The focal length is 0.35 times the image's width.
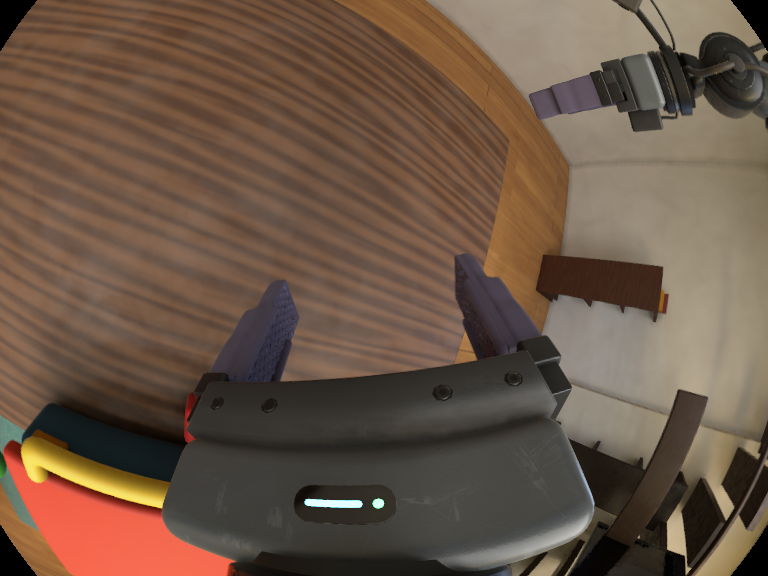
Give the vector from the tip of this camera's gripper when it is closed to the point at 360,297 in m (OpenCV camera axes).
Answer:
(-0.015, 0.009, 0.097)

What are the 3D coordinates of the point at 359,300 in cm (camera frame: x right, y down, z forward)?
(-2.3, 1.2, 25.0)

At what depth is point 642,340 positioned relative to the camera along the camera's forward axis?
141.5cm

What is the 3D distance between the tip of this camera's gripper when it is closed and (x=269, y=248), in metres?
0.10

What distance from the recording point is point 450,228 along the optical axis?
0.30 meters

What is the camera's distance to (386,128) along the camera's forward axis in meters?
0.24

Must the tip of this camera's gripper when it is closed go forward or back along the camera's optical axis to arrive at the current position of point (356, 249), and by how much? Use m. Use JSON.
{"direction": "forward", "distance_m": 0.088}

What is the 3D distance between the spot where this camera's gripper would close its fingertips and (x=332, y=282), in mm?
89

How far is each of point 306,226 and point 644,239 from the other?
2.68 meters

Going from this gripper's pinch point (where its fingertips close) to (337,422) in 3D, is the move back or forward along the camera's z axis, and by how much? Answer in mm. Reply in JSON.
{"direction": "back", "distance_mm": 98}

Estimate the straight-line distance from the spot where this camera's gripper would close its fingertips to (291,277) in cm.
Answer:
9.2

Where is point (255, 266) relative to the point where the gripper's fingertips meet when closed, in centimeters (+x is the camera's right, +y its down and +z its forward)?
(-9.4, -1.7, 4.3)

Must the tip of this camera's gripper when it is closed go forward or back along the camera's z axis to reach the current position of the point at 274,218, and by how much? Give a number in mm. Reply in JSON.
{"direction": "forward", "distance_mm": 46}

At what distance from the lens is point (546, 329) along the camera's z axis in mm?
2188

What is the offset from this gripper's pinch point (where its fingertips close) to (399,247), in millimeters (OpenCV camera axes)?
(22, -40, 113)

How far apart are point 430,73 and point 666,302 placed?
240.7cm

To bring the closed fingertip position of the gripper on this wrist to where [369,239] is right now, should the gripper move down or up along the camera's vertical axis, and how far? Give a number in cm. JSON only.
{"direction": "up", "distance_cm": 4.5}

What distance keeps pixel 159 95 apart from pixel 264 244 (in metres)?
0.17

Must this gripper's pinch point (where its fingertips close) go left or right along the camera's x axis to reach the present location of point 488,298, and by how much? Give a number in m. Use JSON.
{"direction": "right", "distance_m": 0.049}

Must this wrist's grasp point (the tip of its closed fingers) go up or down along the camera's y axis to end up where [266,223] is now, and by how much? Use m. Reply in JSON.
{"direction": "up", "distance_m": 0.051}
